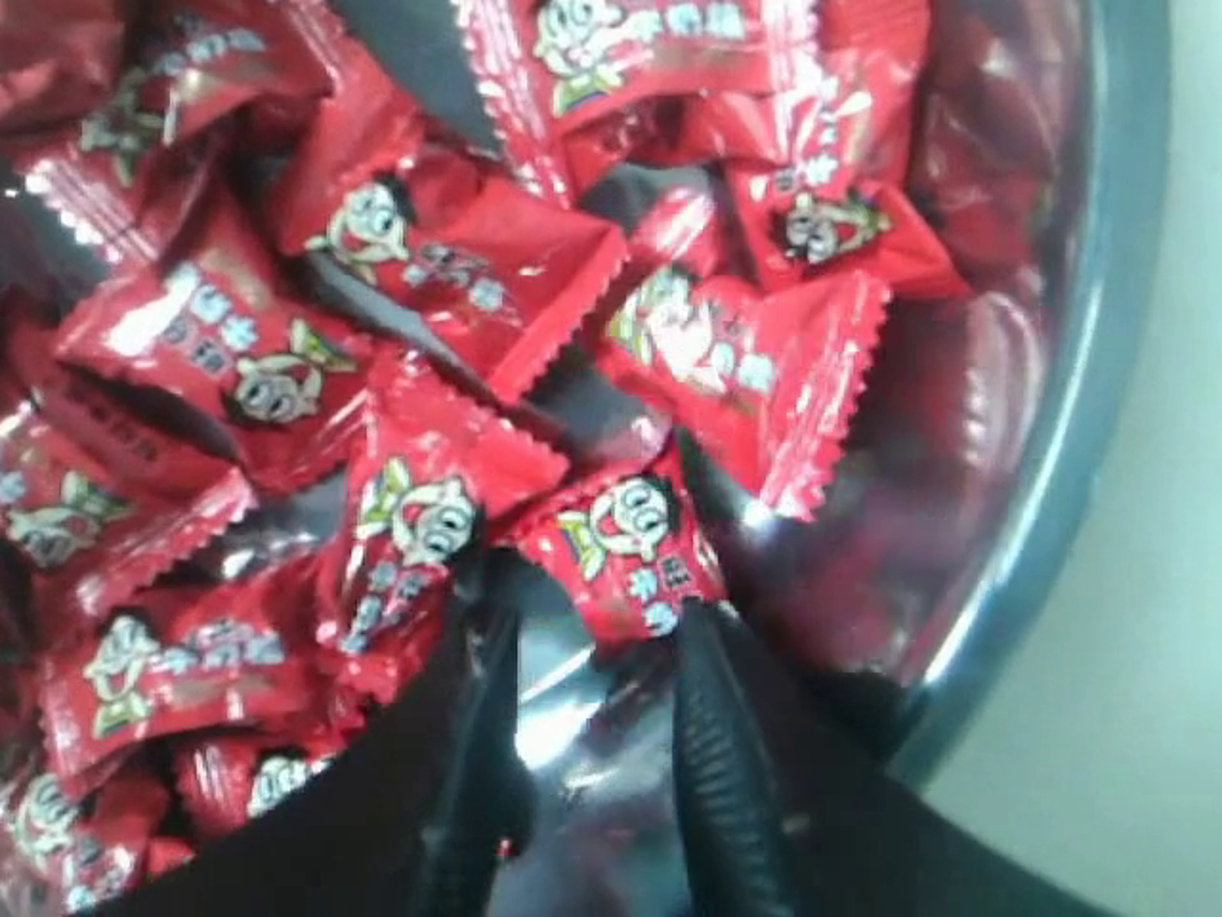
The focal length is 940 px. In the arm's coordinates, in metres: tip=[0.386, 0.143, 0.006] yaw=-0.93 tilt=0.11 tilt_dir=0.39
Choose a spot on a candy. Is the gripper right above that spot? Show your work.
Candy: at (205, 329)
Going straight down, the gripper lands at: (603, 650)
Error right in the image: about -0.049 m
Error up in the image: about 0.041 m
Image right, in the arm's axes = (cos(yaw), sin(yaw)) = (cos(-0.93), sin(-0.93)) = (0.598, -0.802)
Image up, in the arm's axes = (-sin(yaw), cos(yaw)) = (0.802, 0.598)
Move = error right * image right + error up * image up = -0.049 * (0.598, -0.802) + 0.041 * (0.802, 0.598) = (0.004, 0.064) m
Goal = tip + move = (0.386, 0.143) + (0.004, 0.064) = (0.390, 0.207) m
Length of the move = sqrt(0.004^2 + 0.064^2) = 0.064 m
Lined up (within 0.02 m)? 0.064 >= 0.02, so no
